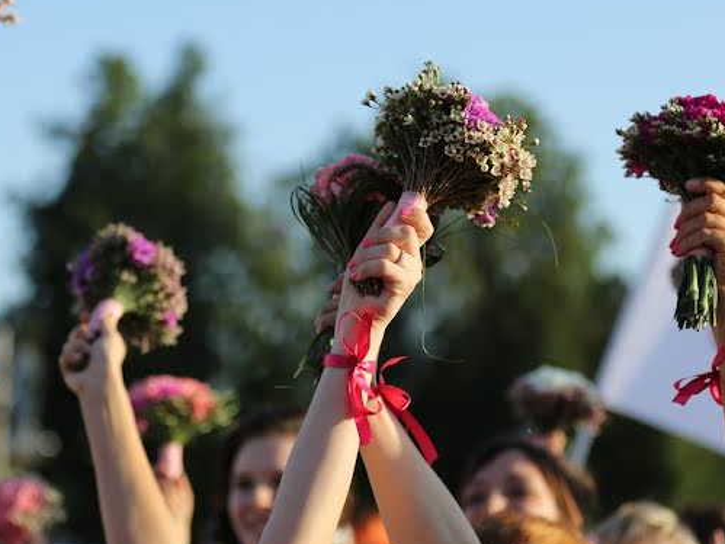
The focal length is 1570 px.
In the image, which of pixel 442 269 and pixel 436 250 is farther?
pixel 442 269

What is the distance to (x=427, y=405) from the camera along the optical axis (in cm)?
4909

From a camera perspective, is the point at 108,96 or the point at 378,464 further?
the point at 108,96

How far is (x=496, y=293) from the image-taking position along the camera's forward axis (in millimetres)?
53007

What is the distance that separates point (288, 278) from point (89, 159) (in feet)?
25.7

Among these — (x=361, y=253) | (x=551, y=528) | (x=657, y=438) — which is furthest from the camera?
(x=657, y=438)

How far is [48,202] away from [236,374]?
8.38 m

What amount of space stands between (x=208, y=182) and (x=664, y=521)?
46781 millimetres

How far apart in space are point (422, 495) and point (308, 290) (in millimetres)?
49429

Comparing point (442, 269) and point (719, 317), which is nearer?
point (719, 317)

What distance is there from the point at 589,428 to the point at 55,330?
41.4m

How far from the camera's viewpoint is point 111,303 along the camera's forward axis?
5.06 metres

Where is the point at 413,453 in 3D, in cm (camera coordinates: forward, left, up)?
(333, -11, -38)

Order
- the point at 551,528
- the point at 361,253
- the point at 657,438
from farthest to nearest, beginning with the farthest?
the point at 657,438, the point at 551,528, the point at 361,253

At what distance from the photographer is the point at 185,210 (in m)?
52.5

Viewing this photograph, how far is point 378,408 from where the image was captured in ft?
10.5

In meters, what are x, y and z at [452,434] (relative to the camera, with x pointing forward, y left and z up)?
(48.79, -2.80, -5.04)

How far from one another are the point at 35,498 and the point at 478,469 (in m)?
2.50

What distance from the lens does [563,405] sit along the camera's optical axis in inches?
342

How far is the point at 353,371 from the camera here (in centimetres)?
314

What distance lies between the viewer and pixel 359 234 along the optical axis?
11.6 ft

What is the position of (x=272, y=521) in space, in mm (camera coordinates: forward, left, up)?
(2997, 173, -477)

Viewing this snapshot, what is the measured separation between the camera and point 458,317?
173 ft
